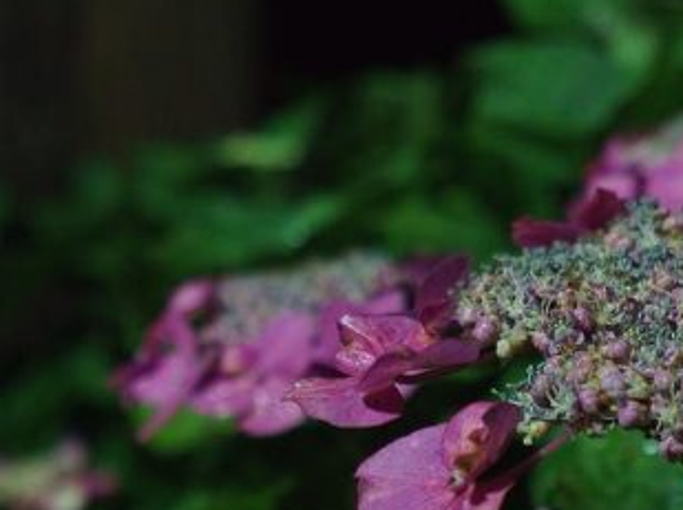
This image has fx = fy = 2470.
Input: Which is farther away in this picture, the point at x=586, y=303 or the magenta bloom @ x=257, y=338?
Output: The magenta bloom @ x=257, y=338.
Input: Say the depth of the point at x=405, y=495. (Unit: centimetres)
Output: 42.9 cm.
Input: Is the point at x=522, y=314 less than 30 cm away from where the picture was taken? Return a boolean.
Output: False
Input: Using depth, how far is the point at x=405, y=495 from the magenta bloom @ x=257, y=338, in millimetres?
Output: 156 mm.
